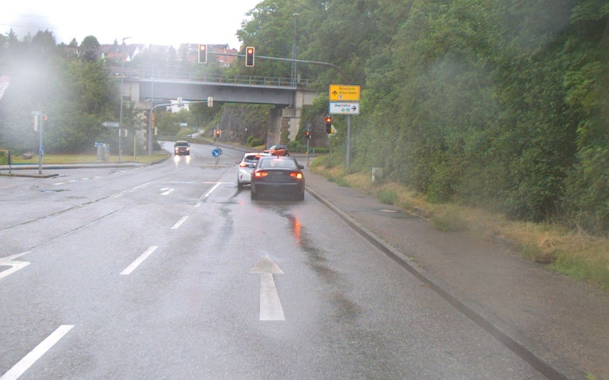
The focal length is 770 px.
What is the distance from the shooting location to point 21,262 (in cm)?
1051

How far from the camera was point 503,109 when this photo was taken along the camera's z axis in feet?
54.4

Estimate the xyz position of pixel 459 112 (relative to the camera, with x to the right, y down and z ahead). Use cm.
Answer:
(431, -205, 2132)

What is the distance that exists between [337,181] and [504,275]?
88.1 feet

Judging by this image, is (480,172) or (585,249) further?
(480,172)

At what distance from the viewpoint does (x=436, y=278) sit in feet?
31.0

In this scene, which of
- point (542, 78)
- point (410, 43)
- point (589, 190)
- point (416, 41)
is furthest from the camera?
point (410, 43)

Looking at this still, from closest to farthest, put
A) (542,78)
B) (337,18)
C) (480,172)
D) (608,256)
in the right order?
(608,256), (542,78), (480,172), (337,18)

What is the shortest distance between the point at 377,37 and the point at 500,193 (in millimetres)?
30327

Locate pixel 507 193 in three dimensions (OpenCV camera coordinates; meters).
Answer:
(4.28, 0.06, 16.25)

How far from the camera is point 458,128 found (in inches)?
809

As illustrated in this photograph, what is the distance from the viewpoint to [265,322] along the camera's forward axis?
711 cm

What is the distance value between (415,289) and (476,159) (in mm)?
9798

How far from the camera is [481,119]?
1853 centimetres

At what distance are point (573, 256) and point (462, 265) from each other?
1.84m

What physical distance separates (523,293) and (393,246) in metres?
3.94

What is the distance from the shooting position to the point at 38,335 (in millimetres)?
6495

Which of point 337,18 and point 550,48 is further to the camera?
point 337,18

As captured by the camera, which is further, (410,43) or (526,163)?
(410,43)

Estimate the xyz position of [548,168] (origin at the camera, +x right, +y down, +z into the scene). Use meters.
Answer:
(4.56, -0.39, 14.43)

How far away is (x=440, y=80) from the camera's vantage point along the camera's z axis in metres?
20.8

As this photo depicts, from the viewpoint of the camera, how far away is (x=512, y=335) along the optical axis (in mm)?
6547

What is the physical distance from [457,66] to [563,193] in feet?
22.3
